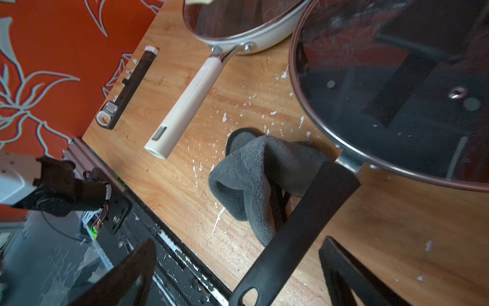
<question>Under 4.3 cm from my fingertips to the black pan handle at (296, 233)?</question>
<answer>Nope</answer>
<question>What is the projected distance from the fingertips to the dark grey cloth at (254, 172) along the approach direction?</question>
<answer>Approx. 8.7 cm</answer>
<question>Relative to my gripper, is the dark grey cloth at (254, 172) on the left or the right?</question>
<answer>Right</answer>
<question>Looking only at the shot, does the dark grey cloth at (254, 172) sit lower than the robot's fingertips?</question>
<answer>Nope</answer>
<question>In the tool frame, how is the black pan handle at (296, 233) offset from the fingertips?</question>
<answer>Right by 5.0 cm, down by 4.4 cm and forward by 4.3 cm</answer>
